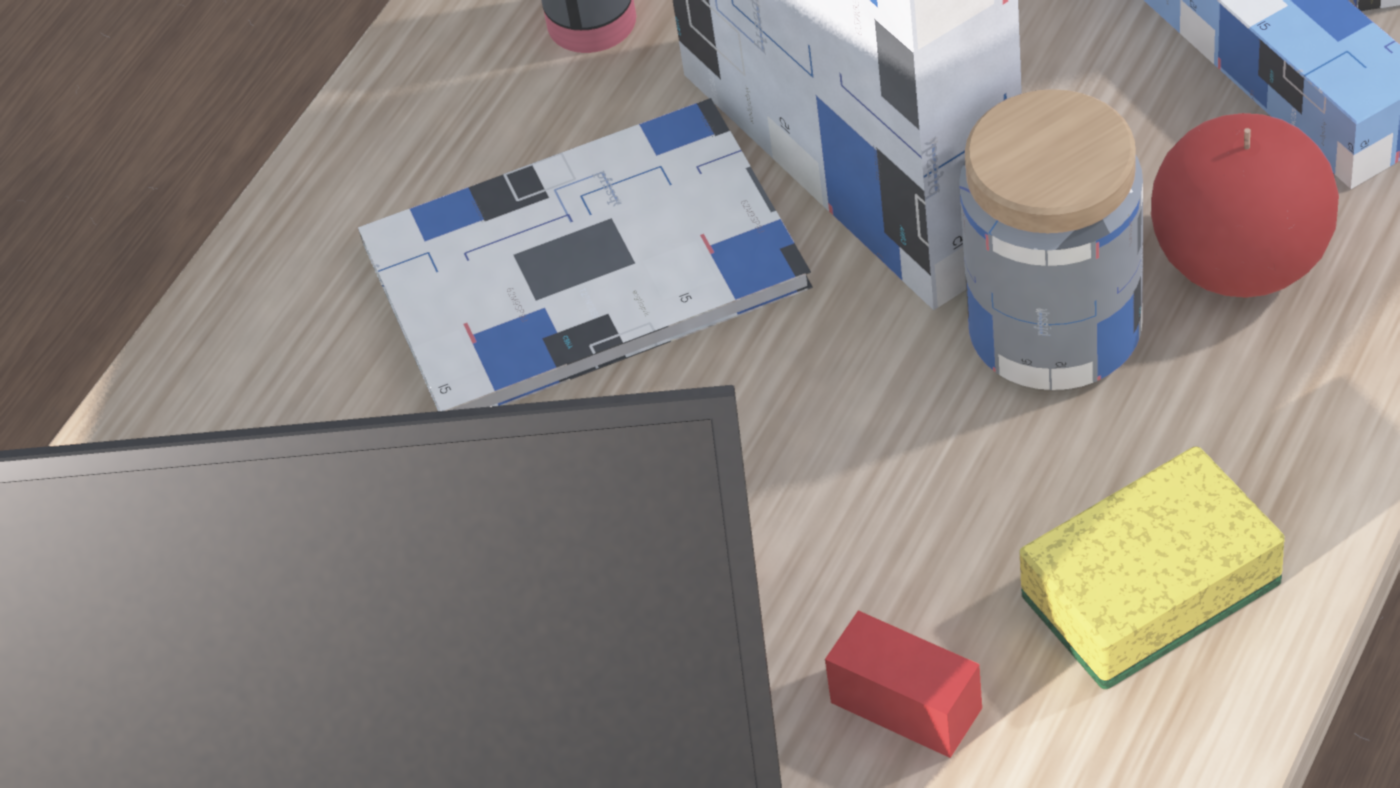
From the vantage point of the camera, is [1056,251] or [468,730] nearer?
[468,730]

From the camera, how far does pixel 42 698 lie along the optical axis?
1125 mm

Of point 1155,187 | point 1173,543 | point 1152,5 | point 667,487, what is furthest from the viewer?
point 1152,5

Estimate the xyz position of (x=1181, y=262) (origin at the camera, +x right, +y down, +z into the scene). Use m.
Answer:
(0.203, -0.055, 1.301)

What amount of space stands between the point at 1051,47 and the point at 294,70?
1.091 metres

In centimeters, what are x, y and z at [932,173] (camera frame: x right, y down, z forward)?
(9.6, -9.1, 127.7)

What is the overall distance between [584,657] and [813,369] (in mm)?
257

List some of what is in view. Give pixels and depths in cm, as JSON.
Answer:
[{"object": "block", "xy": [904, 683], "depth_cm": 118.8}, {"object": "jar", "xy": [1052, 239], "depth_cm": 123.0}]

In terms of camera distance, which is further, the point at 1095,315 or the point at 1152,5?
the point at 1152,5

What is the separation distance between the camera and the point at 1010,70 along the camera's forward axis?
4.148 feet

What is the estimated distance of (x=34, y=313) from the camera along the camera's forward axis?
2280 mm

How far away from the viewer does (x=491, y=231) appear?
1.384 meters

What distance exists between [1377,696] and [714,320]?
2.525ft

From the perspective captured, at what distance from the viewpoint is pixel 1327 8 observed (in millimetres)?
1369

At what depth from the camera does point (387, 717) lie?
112.6cm

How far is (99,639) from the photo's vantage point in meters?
1.113

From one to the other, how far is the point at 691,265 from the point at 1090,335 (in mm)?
187

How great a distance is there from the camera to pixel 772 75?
4.442 ft
